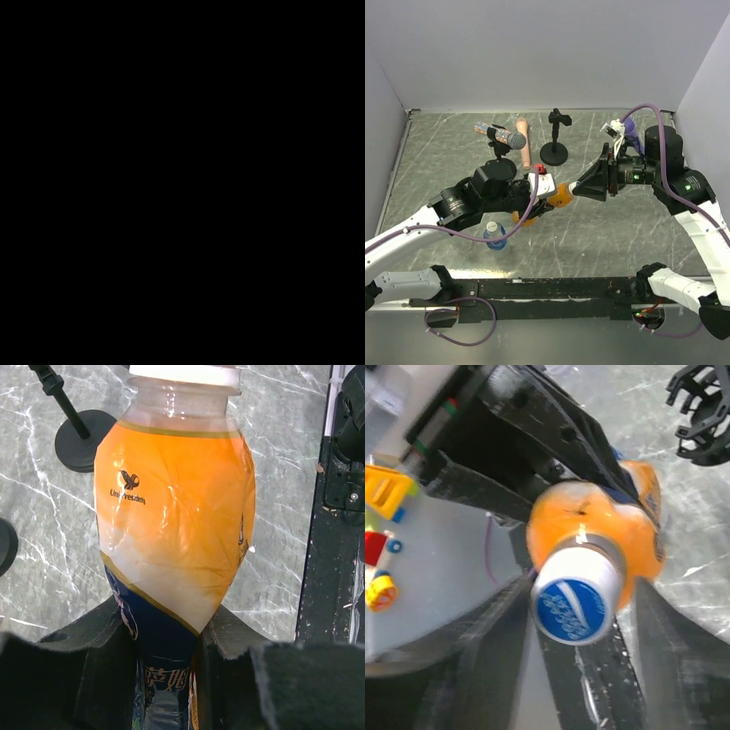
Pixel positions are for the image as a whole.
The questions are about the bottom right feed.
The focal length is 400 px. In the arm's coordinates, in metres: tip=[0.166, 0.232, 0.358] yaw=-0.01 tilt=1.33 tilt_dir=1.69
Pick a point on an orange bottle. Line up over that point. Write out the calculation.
Orange bottle: pixel (603, 521)
Going straight down, the gripper lands at: (581, 582)
Offset right in the picture ≈ 0.007 m
Offset up in the picture ≈ 0.027 m
Picture right, in the arm's axes = (cos(yaw), sin(yaw)) = (cos(-0.01), sin(-0.01)) = (1.000, -0.010)
Picture up, in the arm's axes = (-sin(yaw), cos(yaw)) = (0.010, 1.000)
Move = offset right · picture right + offset up · picture up = 0.007 · (1.000, -0.010) + 0.027 · (0.010, 1.000) = (0.007, 0.027) m
Target = tip + move = (0.166, 0.232) + (0.007, 0.027) = (0.173, 0.259) m
Length of the move = √(0.007² + 0.027²) = 0.028 m
Lined up before the move (within 0.02 m)? 0.028 ≥ 0.02, so no
